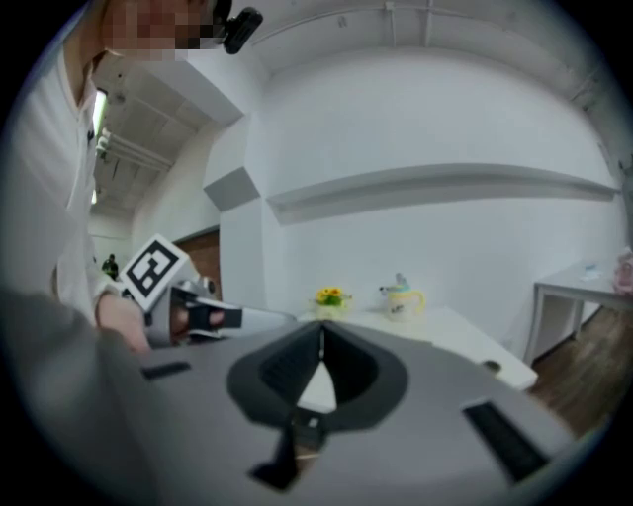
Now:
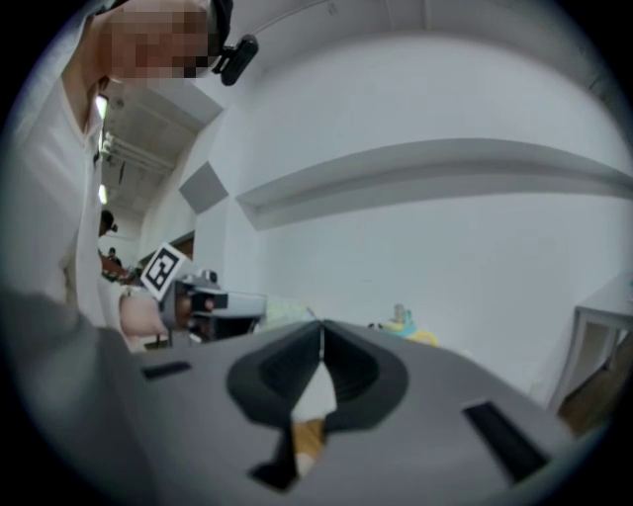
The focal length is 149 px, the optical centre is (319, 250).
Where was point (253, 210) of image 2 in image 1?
[278, 209]
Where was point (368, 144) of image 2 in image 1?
[378, 167]
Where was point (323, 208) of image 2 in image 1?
[341, 209]
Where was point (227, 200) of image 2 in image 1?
[259, 200]
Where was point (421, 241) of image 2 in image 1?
[411, 234]
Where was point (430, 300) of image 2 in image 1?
[418, 274]
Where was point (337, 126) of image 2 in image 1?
[355, 148]
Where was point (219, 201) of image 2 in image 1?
[248, 200]
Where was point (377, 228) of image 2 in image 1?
[381, 225]
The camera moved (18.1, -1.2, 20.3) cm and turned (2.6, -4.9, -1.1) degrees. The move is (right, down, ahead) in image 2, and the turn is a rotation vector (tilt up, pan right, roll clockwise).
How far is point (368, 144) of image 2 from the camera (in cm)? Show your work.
Same point in image 1: (378, 167)
Lens distortion: too large to triangulate
Estimated depth ≈ 42.1 cm
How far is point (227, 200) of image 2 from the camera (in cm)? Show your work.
Same point in image 1: (259, 200)
Lens distortion: too large to triangulate
Estimated depth ≈ 64.3 cm
